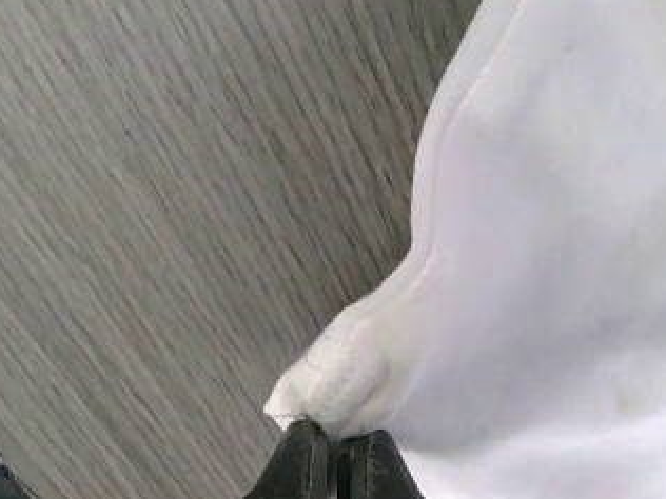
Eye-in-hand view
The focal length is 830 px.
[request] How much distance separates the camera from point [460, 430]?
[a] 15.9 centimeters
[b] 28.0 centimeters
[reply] a
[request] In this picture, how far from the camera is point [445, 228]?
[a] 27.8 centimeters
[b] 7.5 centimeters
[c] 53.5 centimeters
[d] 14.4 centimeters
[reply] d
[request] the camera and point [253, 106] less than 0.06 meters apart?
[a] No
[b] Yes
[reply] a
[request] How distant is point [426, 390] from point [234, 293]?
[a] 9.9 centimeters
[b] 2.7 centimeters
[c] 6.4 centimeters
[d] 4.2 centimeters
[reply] d
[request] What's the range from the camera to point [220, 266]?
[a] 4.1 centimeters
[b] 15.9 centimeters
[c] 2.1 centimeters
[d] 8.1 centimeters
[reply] b
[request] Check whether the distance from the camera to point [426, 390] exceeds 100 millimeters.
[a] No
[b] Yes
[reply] b
